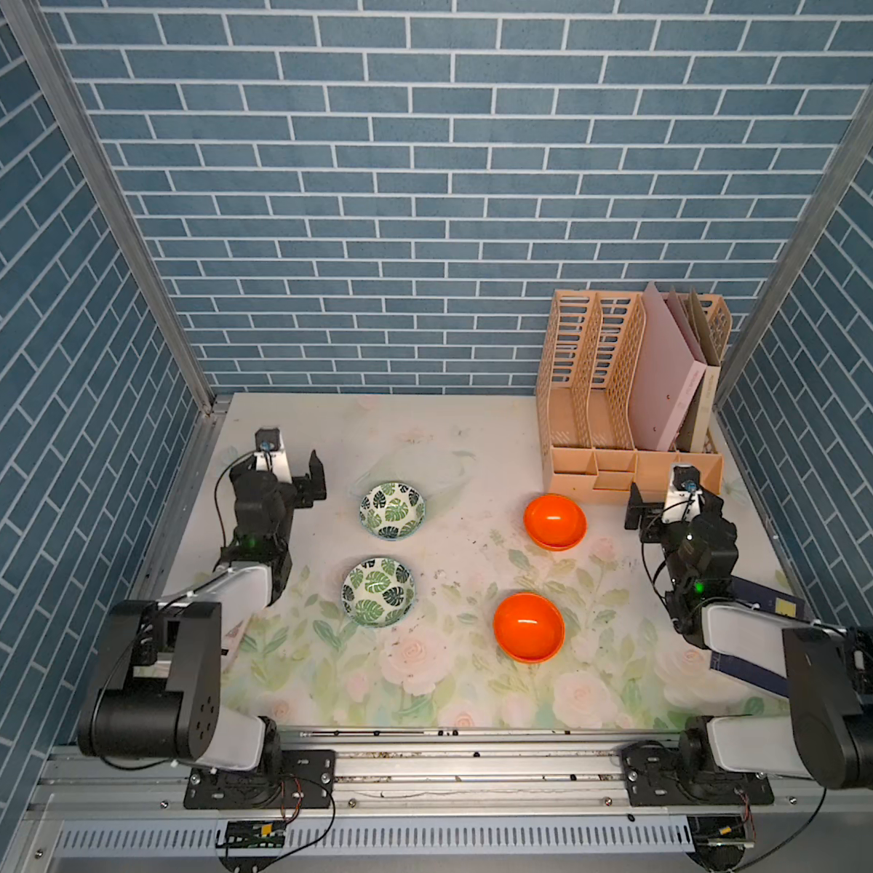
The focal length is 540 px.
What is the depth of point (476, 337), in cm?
113.9
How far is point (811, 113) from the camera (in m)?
0.82
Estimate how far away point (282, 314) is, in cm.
110.1
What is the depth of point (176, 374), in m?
1.16
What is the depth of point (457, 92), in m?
0.79
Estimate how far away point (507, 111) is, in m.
0.81
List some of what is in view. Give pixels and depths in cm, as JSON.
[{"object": "pink folder", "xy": [672, 367], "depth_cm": 87.5}, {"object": "peach desk file organizer", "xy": [719, 316], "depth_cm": 104.5}, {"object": "brown folder", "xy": [698, 419], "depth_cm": 95.7}]
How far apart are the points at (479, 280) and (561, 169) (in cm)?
24.2
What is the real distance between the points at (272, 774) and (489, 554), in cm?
48.0
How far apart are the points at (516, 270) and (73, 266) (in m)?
0.74
